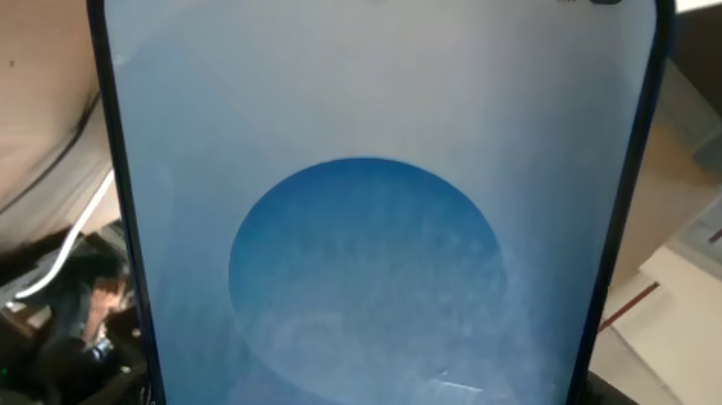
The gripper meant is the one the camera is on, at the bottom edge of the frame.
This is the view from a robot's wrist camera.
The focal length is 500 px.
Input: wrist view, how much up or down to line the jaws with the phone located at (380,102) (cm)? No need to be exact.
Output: up 6 cm
